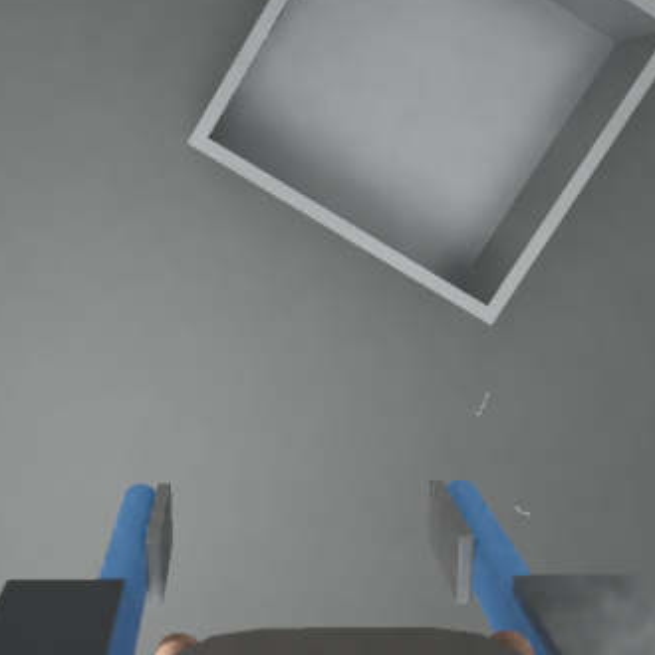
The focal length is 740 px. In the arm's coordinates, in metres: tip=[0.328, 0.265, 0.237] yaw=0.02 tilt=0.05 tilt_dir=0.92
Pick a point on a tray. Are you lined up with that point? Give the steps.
Tray: pixel (437, 84)
Going straight down, the gripper lands at: (252, 305)
Gap right in the image: about 0.076 m
Gap up in the image: about 0.090 m
Image right, in the arm's axes = (cos(yaw), sin(yaw)) = (cos(0.02), sin(0.02)) = (1.000, 0.020)
Image up, in the arm's axes = (-sin(yaw), cos(yaw)) = (-0.020, 1.000)
Move = gap right * image right + gap up * image up = 0.076 * (1.000, 0.020) + 0.090 * (-0.020, 1.000) = (0.074, 0.092) m
Goal = tip + move = (0.328, 0.265) + (0.074, 0.092) = (0.402, 0.357) m
Length of the move = sqrt(0.074^2 + 0.092^2) = 0.118 m
Lined up (within 0.02 m)? 0.118 >= 0.02, so no
